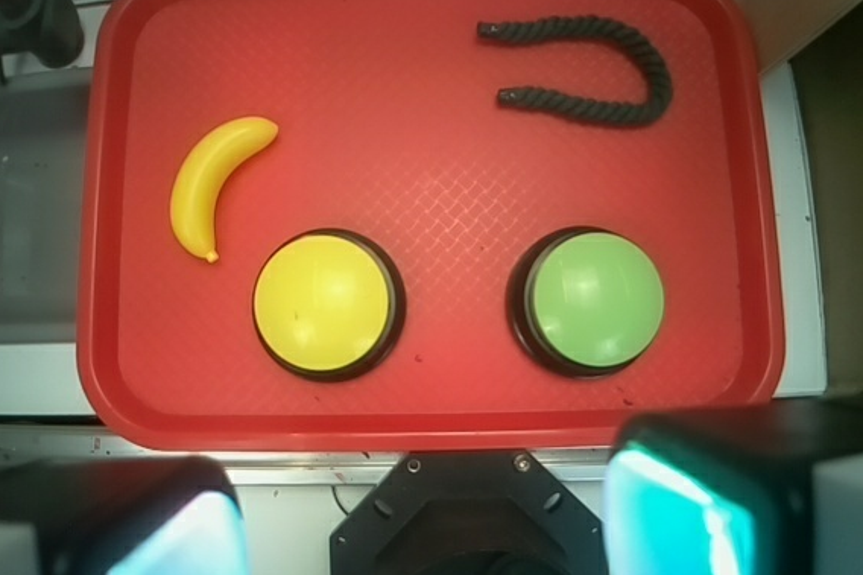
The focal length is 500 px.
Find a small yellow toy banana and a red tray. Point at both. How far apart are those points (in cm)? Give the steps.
Small yellow toy banana: pixel (216, 181), depth ≈ 28.3 cm
Red tray: pixel (423, 88), depth ≈ 30.3 cm
Gap across the image ≈ 13.3 cm
Depth gap = 30.3 - 28.3 = 2.0 cm
Distance = √(gap across the image² + depth gap²) = √(13.3² + 2.0²) = 13.4 cm
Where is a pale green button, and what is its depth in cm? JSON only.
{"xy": [593, 300], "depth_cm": 26.3}
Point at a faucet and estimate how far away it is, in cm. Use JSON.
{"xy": [20, 22], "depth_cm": 27.3}
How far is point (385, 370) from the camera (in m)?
0.289
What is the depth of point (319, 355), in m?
0.262
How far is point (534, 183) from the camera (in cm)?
29.9
